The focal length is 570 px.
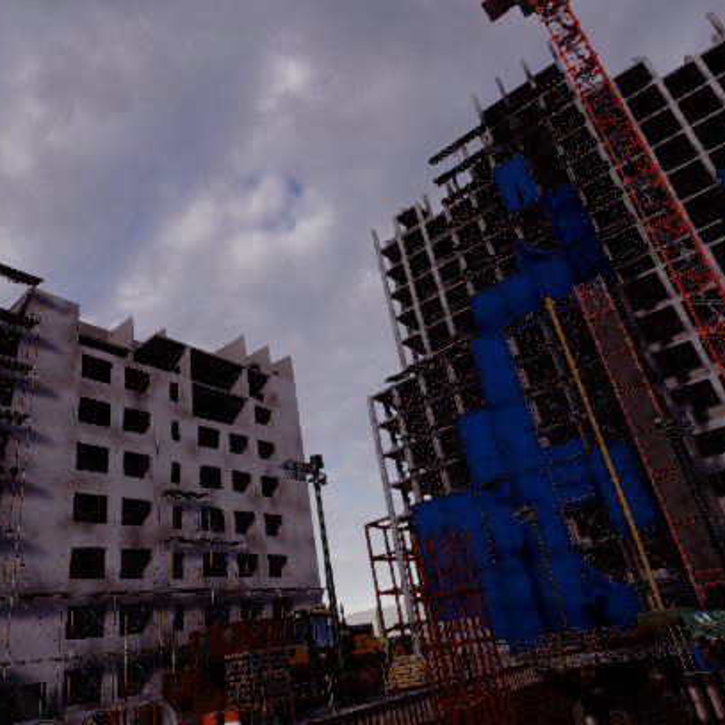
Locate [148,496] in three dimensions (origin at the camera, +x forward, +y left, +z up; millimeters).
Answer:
(46688, 18076, -11287)

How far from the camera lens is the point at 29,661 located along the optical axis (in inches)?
1368

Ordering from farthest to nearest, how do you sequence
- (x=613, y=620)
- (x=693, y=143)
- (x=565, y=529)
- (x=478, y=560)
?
(x=693, y=143), (x=478, y=560), (x=565, y=529), (x=613, y=620)

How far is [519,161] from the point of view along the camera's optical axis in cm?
7456

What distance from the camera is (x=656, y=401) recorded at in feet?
174

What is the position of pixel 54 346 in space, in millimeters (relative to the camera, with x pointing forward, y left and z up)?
(44987, 25278, 1271)

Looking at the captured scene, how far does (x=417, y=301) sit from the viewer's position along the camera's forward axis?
264 ft

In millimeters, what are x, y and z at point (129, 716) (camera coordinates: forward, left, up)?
(16668, 7089, -10743)

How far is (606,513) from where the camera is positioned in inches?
2321

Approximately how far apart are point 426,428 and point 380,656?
38946 mm

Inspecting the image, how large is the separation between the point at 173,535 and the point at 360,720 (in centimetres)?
2871

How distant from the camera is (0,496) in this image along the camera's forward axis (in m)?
37.5

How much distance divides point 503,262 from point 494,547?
35.4 metres

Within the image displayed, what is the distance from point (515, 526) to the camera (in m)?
57.4

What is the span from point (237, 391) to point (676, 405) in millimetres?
45014

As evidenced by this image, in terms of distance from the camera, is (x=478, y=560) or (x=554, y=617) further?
(x=478, y=560)

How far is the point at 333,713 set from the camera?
74.8 feet

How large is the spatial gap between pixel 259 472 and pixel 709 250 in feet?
160

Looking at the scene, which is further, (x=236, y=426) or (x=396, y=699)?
(x=236, y=426)

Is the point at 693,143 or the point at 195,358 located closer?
the point at 195,358

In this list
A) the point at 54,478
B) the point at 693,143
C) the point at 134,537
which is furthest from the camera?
the point at 693,143

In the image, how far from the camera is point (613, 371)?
2187 inches

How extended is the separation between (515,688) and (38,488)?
34507 mm
